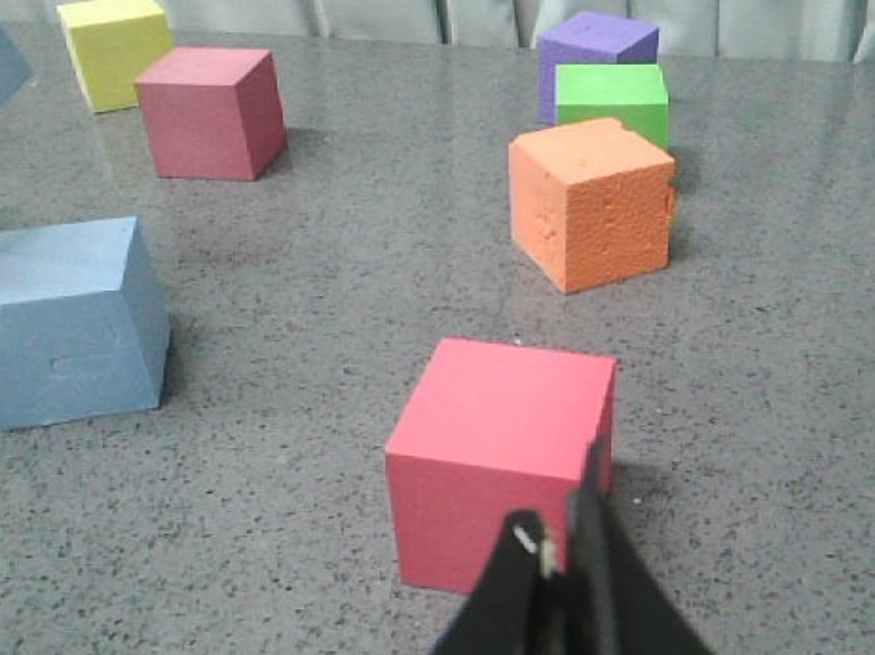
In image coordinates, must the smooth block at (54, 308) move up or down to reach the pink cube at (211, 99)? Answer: Up
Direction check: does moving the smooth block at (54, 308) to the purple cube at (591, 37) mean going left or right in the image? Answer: Right
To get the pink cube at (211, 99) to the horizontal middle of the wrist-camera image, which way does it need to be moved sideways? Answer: Right
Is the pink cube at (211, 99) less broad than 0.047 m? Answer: Nope
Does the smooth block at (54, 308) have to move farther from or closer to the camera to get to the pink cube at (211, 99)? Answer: Farther
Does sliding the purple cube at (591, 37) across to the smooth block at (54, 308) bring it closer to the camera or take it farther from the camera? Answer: Closer
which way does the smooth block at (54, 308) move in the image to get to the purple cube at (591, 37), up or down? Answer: Up
